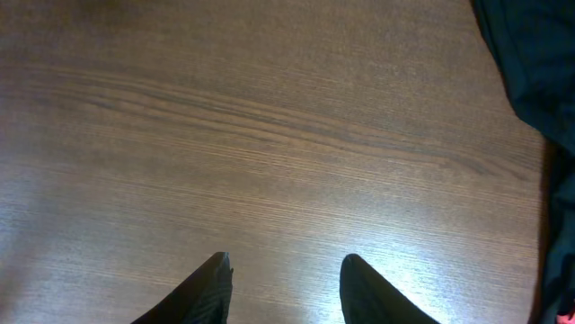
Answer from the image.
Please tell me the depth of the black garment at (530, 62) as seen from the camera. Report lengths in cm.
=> 30.5 centimeters
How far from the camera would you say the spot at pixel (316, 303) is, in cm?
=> 32.2 centimeters
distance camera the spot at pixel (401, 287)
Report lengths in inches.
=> 12.9 inches
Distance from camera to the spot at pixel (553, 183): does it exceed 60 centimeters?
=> No
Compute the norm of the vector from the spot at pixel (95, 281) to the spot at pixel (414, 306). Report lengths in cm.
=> 34.6 centimeters
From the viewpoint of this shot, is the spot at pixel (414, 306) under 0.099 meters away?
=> Yes
